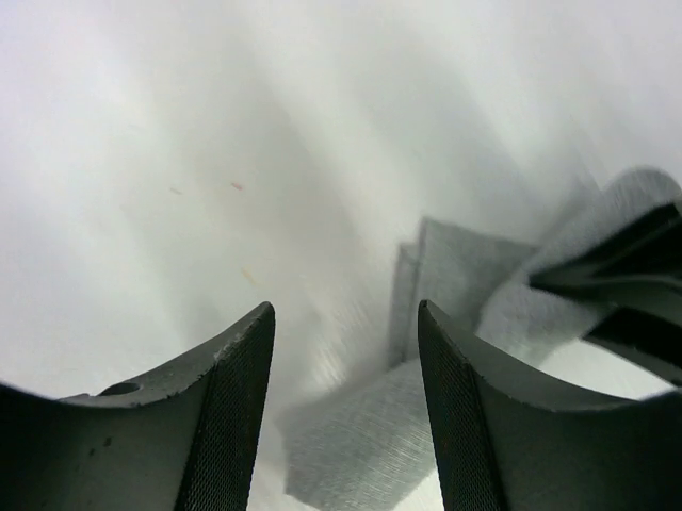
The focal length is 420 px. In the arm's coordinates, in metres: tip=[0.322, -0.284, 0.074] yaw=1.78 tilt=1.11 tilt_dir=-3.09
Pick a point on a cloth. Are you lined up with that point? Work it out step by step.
Cloth: at (363, 455)
Where the gripper would land if lowered straight down: (304, 320)
Error right in the image: about 0.027 m
Error up in the image: about -0.065 m
Image right, in the arm's axes = (cos(yaw), sin(yaw)) = (cos(1.78), sin(1.78)) = (-0.208, 0.978)
Image up, in the arm's axes = (-sin(yaw), cos(yaw)) = (-0.978, -0.208)
Move = error right * image right + error up * image up = 0.027 * (-0.208, 0.978) + (-0.065) * (-0.978, -0.208) = (0.058, 0.040) m
Target = tip + move = (0.322, -0.284) + (0.058, 0.040) = (0.380, -0.244) m
Distance to move = sqrt(0.058^2 + 0.040^2) = 0.070 m
Lined up (within 0.02 m)? 0.070 >= 0.02, so no
